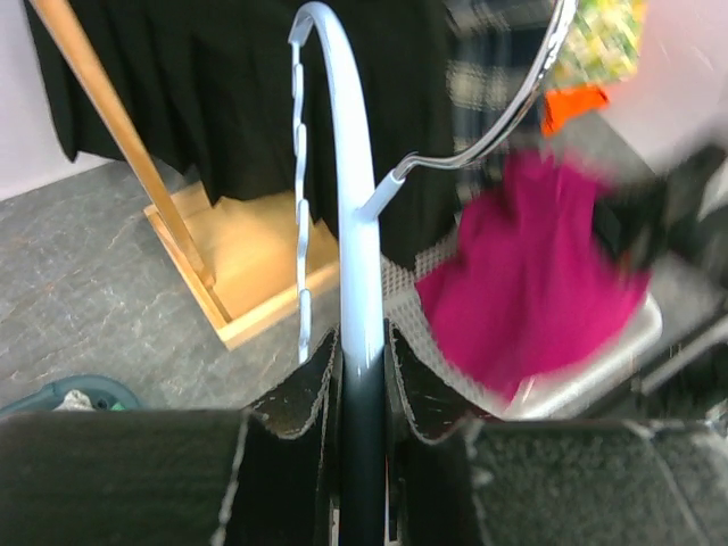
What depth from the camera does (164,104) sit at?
480 millimetres

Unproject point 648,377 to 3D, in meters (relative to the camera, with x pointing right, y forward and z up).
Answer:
(0.416, 0.660, -0.154)

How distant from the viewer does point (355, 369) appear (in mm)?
111

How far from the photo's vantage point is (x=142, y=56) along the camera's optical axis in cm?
43.1

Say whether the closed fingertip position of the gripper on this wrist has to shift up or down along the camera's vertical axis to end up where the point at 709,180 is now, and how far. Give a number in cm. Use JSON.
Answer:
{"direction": "up", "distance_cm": 7.4}

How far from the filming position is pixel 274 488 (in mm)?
51

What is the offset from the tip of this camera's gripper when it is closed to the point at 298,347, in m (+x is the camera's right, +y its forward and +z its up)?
(-0.098, 0.469, -0.083)

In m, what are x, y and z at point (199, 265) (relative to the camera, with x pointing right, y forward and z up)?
(-0.226, 0.588, 0.012)

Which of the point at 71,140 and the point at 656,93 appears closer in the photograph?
the point at 71,140

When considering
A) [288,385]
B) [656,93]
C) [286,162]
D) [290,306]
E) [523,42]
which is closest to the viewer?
[288,385]

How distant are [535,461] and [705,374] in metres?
0.759

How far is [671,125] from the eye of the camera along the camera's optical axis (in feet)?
2.653

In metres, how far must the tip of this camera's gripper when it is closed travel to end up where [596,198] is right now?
0.273

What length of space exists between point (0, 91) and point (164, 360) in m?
0.405

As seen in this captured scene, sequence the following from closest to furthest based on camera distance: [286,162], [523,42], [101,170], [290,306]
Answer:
[523,42] < [286,162] < [290,306] < [101,170]

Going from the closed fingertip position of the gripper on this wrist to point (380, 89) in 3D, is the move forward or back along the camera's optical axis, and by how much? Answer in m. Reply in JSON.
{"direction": "forward", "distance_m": 0.238}

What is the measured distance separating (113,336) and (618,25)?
0.721 meters

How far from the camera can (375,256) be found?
124mm

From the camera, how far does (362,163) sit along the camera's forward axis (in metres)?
0.132

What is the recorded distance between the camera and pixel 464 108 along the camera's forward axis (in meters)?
0.438

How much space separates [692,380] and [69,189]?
982mm

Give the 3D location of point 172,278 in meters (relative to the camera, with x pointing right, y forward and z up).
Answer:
(-0.290, 0.648, -0.005)

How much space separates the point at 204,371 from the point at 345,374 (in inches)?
21.36

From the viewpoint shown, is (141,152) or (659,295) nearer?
(141,152)

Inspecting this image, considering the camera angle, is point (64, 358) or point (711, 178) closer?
point (711, 178)

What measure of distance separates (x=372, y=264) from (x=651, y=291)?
0.754m

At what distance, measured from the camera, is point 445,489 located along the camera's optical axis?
4.5 cm
